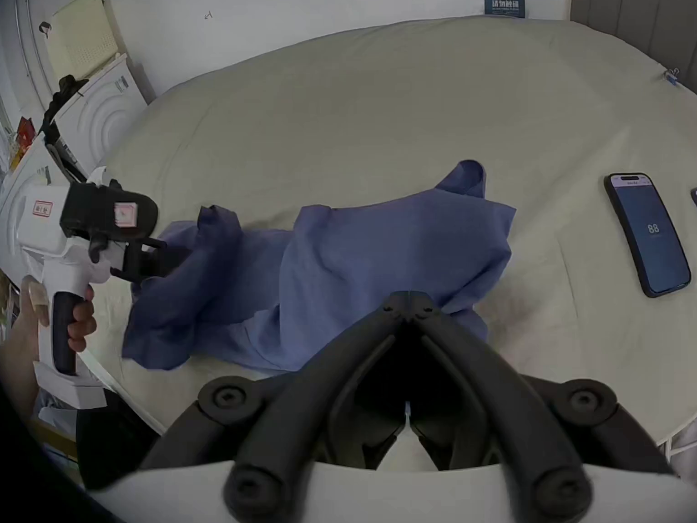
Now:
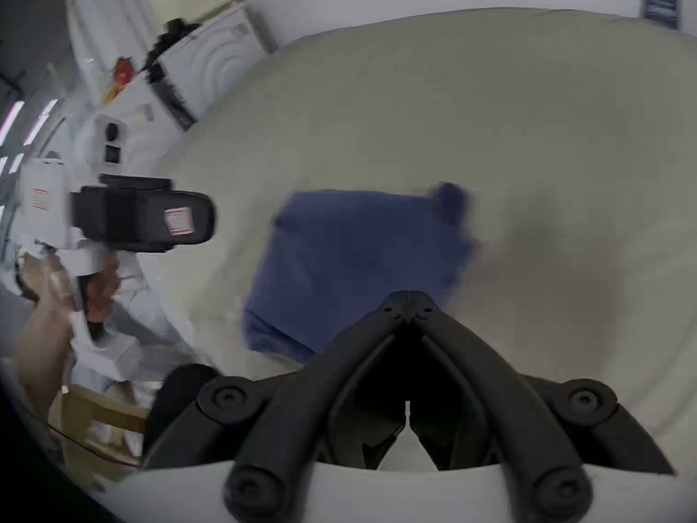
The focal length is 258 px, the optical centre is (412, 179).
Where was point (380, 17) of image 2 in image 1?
[241, 56]
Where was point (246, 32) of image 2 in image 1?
[127, 85]
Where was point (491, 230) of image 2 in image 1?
[261, 220]
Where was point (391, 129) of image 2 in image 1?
[213, 156]
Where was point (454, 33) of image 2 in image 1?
[292, 62]
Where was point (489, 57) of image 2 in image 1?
[308, 78]
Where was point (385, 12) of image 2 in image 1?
[245, 51]
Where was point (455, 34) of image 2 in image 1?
[292, 63]
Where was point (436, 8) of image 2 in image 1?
[289, 41]
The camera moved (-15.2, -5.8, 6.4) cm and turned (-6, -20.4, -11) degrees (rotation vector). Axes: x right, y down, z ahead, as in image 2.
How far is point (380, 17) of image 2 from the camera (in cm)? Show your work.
Same point in image 1: (241, 56)
Lens distortion: too large to triangulate
Depth ≈ 99.5 cm
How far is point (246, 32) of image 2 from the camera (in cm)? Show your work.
Same point in image 1: (127, 85)
Lens distortion: too large to triangulate
Depth ≈ 104.5 cm
